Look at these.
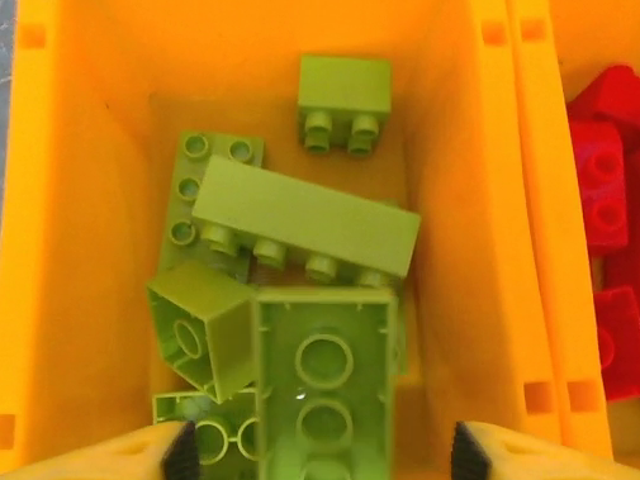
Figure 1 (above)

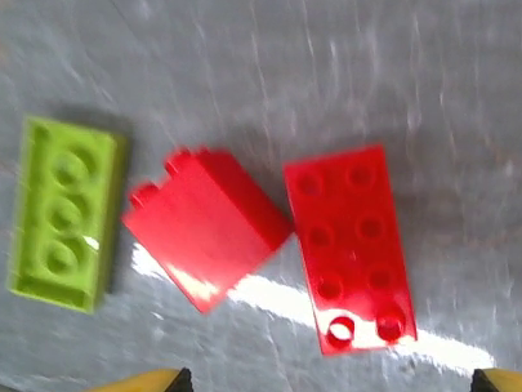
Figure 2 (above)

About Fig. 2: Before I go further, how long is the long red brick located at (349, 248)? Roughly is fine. 6 cm
